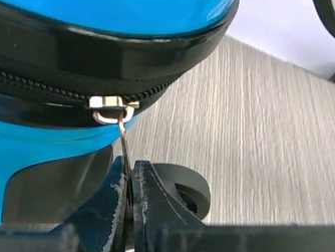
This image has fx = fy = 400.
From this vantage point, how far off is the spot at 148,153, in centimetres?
31.2 centimeters
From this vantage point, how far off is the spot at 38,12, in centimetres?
9.2 centimeters
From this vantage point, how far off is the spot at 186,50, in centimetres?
10.8 centimeters
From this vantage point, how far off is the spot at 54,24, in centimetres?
9.4 centimeters
